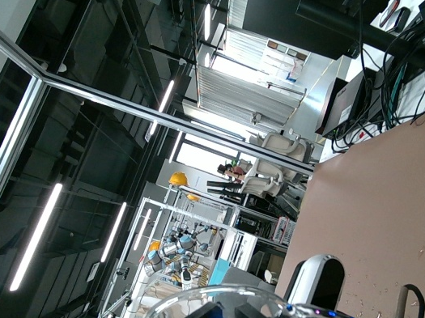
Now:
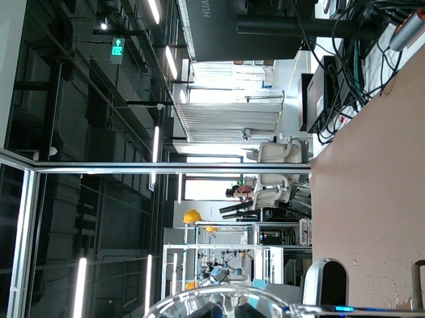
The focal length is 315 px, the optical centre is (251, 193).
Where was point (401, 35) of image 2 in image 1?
out of view
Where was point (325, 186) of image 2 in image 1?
[322, 192]
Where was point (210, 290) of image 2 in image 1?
moved
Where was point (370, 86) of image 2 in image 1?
[402, 112]
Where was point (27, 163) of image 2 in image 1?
[37, 69]
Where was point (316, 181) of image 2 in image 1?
[315, 185]
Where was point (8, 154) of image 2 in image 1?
[19, 52]
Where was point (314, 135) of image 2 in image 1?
[328, 141]
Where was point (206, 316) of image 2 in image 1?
on the gripper
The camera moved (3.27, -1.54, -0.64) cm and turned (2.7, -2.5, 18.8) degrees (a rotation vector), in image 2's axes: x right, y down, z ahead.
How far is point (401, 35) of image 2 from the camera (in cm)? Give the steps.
Same point in image 1: out of view, so can't triangulate
Estimated depth ≈ 57.3 cm
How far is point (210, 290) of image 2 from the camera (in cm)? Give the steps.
Same point in image 1: it moved, so can't triangulate
Estimated depth ≈ 14.2 cm
